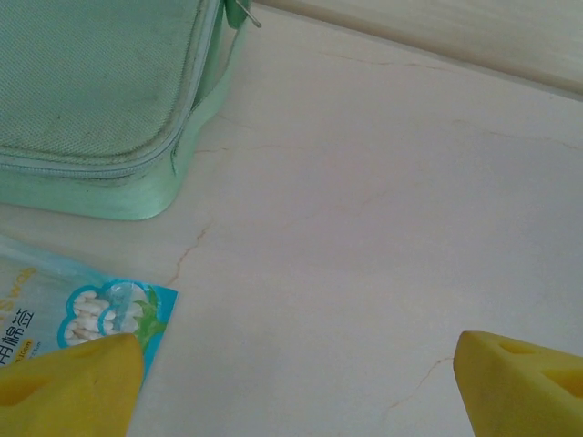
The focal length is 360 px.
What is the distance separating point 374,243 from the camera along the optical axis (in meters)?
0.297

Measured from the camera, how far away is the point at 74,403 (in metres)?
0.067

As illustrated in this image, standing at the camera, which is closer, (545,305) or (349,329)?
(349,329)

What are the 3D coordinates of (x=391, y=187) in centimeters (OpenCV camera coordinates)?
(8.7, -2.7, 31.5)

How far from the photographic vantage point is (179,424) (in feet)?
0.763

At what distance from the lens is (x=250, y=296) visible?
0.867 ft

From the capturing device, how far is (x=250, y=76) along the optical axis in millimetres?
316

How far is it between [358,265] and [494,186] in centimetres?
16.3

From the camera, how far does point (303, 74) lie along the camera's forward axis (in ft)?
1.078

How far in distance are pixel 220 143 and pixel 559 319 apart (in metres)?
0.332

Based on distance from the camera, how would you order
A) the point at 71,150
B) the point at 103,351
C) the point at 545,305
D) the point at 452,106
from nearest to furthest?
the point at 103,351, the point at 71,150, the point at 545,305, the point at 452,106

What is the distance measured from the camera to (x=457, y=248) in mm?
312

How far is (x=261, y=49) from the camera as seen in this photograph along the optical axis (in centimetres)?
32.6

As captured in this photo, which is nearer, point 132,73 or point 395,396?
point 132,73

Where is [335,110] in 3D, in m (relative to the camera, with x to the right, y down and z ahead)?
(0.040, -0.097, 0.325)

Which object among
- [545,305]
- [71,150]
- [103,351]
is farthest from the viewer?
[545,305]

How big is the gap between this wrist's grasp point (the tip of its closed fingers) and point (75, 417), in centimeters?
5.0

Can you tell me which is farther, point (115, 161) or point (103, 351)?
point (115, 161)

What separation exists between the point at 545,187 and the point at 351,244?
0.716ft

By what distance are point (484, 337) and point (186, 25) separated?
0.737 feet

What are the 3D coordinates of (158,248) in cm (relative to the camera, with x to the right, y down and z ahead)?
(-9.7, 2.3, 26.0)

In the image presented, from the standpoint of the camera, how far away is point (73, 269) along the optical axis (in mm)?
235

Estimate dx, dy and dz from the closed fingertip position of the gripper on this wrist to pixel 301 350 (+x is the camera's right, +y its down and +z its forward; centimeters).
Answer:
(0.6, 6.2, 16.8)

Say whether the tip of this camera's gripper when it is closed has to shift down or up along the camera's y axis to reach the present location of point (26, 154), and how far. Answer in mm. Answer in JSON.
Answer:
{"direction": "up", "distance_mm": 66}

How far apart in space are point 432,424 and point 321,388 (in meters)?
0.091

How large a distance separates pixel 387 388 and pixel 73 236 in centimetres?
25.3

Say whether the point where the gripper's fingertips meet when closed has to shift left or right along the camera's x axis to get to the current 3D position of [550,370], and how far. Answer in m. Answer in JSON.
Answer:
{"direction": "right", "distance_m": 0.049}
